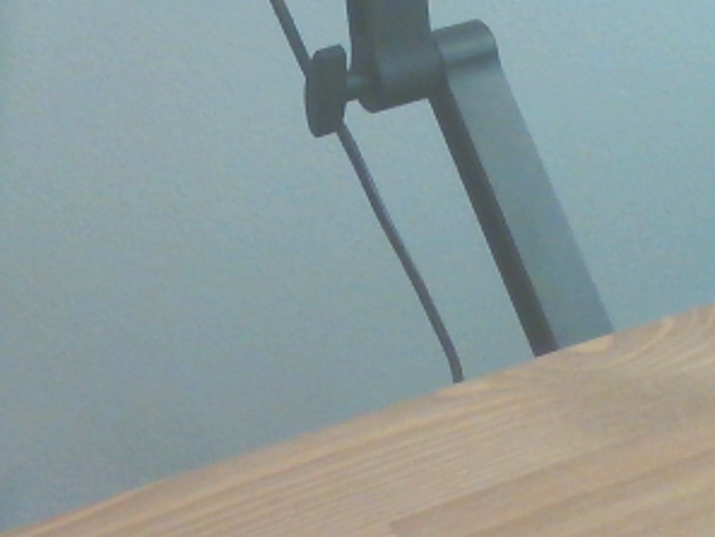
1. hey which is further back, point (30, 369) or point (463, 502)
point (30, 369)
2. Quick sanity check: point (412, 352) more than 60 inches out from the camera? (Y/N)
N
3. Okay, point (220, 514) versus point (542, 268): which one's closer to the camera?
point (220, 514)
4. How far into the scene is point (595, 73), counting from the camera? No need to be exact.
33 inches
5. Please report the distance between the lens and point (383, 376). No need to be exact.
35 inches
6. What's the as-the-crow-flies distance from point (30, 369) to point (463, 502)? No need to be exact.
16 inches
